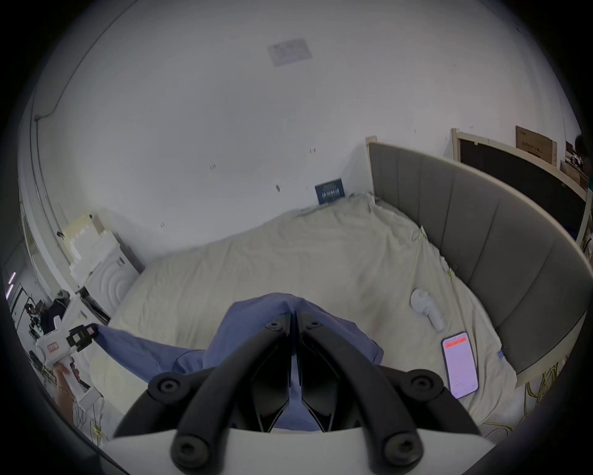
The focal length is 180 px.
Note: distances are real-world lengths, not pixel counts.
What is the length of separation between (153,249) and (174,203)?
586 millimetres

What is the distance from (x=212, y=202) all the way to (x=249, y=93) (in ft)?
2.388

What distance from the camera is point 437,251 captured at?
44.4 centimetres

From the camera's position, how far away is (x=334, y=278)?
0.561m

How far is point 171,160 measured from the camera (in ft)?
2.941

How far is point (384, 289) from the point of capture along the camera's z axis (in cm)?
45.8

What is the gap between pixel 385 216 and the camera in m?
0.696

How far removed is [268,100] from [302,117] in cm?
21.5

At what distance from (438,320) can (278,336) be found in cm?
44.7

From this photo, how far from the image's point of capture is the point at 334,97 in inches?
30.38

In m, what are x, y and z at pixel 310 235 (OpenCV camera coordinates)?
(0.062, -0.010, 0.818)

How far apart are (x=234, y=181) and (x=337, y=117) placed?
727mm

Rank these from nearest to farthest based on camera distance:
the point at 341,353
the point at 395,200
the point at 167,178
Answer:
1. the point at 341,353
2. the point at 395,200
3. the point at 167,178

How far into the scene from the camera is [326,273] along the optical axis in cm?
58.8

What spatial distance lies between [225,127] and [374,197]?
3.044ft

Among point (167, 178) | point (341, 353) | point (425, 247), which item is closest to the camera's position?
point (341, 353)

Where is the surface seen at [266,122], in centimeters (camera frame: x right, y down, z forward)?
(-17.0, -64.9, 84.5)

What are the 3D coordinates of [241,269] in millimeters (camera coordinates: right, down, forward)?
(-258, 144, 778)

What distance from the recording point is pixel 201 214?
1118mm

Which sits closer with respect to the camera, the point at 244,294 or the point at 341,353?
the point at 341,353

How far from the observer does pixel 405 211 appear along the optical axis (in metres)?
0.650

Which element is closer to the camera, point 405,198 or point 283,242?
point 405,198

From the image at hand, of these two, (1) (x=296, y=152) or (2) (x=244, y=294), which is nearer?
(2) (x=244, y=294)
